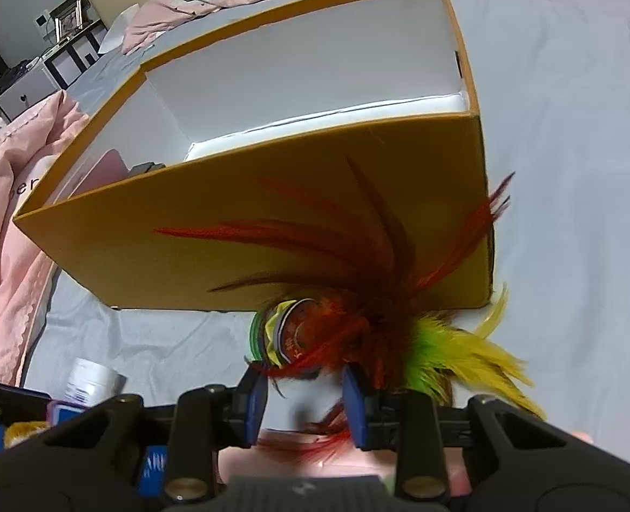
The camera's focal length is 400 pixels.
the orange box at pixel x=256, y=210 z-depth (cm): 16.7
the surface at x=164, y=400 camera depth (cm): 22.8
the surface at x=337, y=211 camera distance (cm): 15.8
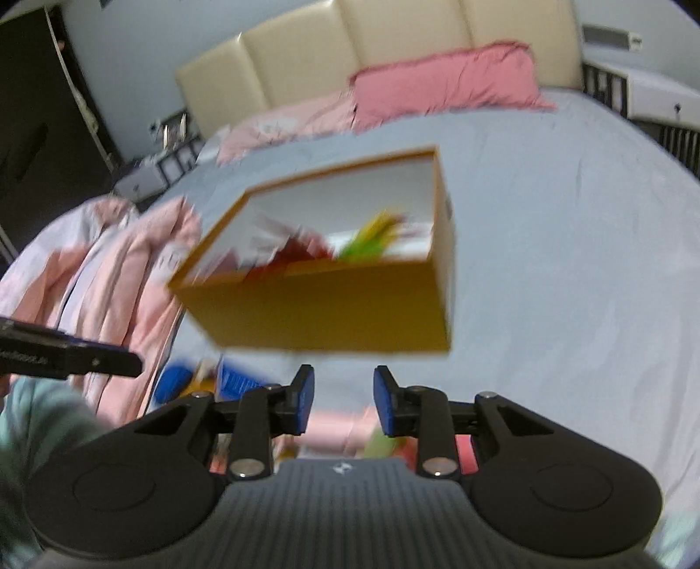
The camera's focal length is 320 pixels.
the pink garment at pixel x=122, y=262 z-depth (cm): 41.8
the surface at x=426, y=136 camera depth (cm): 72.1
the orange-brown box at pixel x=328, y=315 camera distance (cm): 28.4
